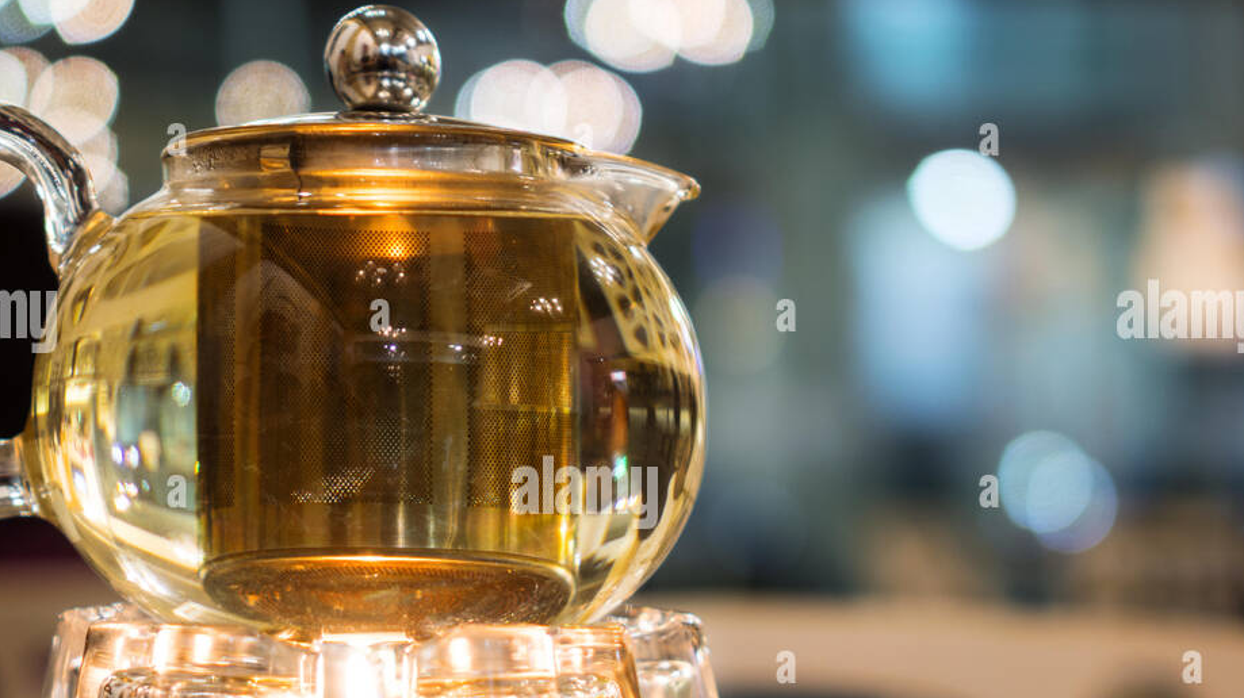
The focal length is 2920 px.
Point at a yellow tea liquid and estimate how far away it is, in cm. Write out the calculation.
Position in the image: (367, 417)
Opposite edges: (34, 411), (700, 422)
Apparent size = sqrt((700 - 34)^2 + (422 - 411)^2) = 666 px
Actual size: about 11.8 cm
Depth = focal length * actual size / apparent size = 2920 * 11.8 / 666 = 51.7 cm
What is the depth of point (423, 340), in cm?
50.8
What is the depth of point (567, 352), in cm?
52.4
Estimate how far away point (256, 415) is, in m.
0.51
